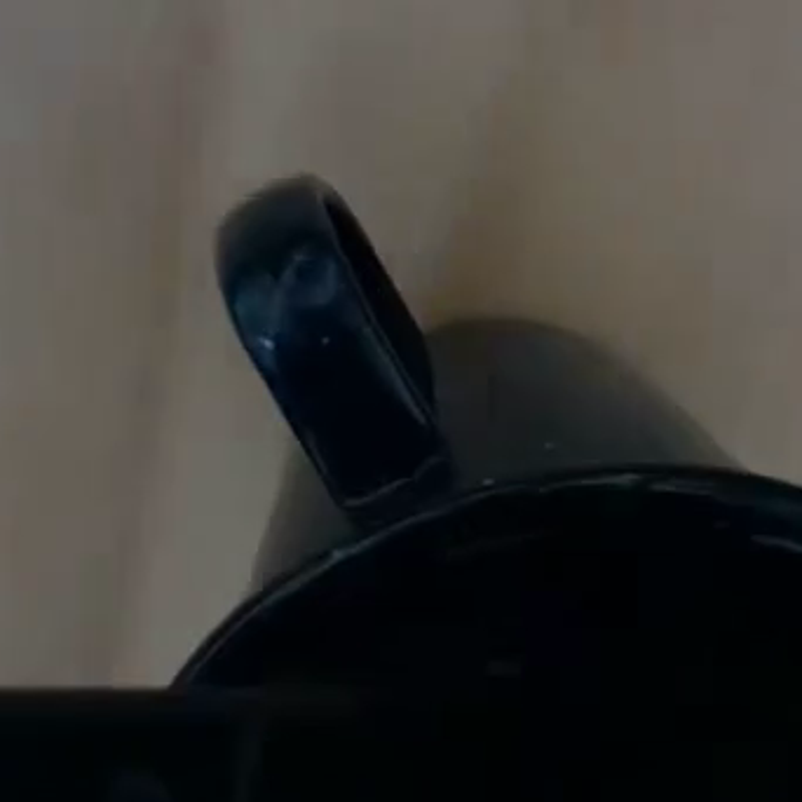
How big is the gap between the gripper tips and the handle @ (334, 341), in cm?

Approximately 5.1 cm

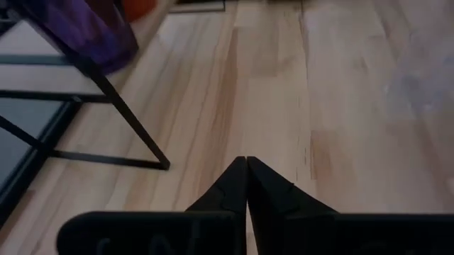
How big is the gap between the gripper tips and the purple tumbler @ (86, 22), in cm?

Approximately 16.8 cm

